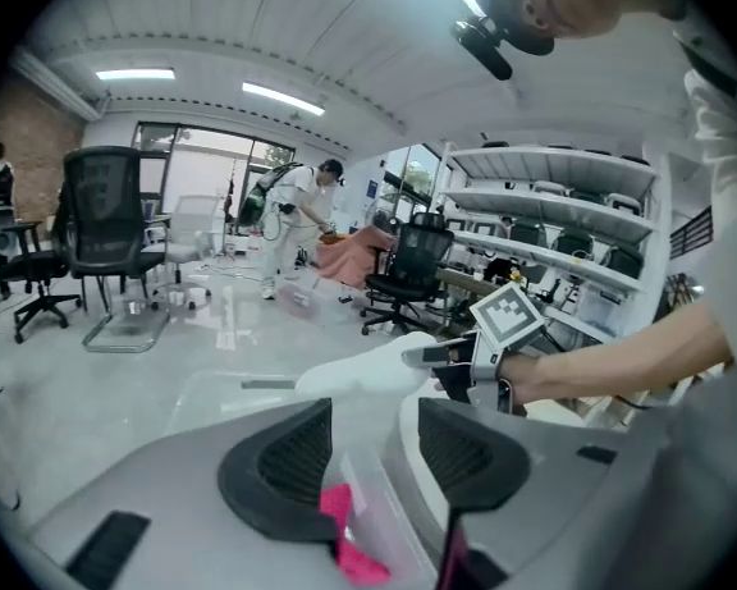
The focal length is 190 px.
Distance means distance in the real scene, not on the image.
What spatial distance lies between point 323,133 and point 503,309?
511.0 cm

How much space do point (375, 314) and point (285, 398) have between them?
1.518 metres

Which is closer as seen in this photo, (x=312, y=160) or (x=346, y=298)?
(x=346, y=298)

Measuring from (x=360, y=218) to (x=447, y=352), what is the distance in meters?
5.318

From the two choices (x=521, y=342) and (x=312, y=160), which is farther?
(x=312, y=160)

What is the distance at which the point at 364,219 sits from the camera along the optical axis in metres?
5.189

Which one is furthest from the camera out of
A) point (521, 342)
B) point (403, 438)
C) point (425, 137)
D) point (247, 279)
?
point (425, 137)

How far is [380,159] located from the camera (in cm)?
491.7

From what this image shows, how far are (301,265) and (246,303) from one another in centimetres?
248.0

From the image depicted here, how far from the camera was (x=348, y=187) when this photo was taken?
4.648m

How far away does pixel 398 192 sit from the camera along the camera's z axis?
19.292 ft

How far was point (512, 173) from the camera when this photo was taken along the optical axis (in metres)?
1.583

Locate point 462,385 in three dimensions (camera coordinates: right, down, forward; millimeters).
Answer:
(128, 124, 232)

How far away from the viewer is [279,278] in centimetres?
165.7

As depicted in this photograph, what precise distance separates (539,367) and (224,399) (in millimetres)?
690

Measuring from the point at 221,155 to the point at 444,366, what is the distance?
5200 mm

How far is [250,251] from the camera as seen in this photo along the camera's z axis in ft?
11.504

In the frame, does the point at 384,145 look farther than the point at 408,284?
Yes

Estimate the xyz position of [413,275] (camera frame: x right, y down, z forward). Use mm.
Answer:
(427, -183, 1788)

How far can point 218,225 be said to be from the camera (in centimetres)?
314.2

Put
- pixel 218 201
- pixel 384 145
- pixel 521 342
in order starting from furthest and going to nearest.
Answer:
pixel 384 145 → pixel 218 201 → pixel 521 342

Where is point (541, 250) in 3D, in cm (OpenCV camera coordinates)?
(127.3, -34.4, 111.6)

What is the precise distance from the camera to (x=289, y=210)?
157.0 cm
